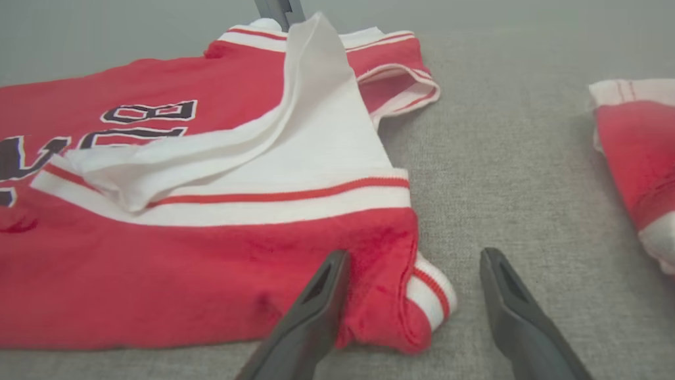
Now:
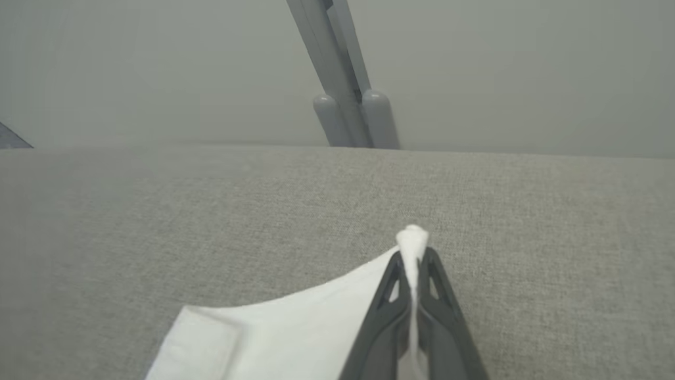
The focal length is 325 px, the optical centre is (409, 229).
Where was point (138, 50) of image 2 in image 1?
[68, 35]
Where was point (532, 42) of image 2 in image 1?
[398, 9]
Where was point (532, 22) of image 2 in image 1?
out of view
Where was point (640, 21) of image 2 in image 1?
out of view
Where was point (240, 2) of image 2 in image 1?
out of view
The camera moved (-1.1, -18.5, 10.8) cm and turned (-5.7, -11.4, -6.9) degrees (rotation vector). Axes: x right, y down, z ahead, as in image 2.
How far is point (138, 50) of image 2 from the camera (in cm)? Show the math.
Match in image 1: (68, 35)
Lens distortion: too large to triangulate
Depth ≈ 51.2 cm
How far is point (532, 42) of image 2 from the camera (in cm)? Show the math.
Match in image 1: (398, 9)
Lens distortion: small
Corrected for the turn = (398, 9) rotated by (5.7, 11.4, 6.9) degrees = (496, -43)
Shift in y = -43 - 42 = -85 px
Pixels from centre = -43 - 229 = -272 px
Depth = (focal length × move down - pixels from centre × move ahead) / shift = (325 × (-18.5) - (-272) × 10.8) / (-85) = (-6012.5 - (-2937.6)) / (-85) = -3074.9 / (-85) = 36.2 cm
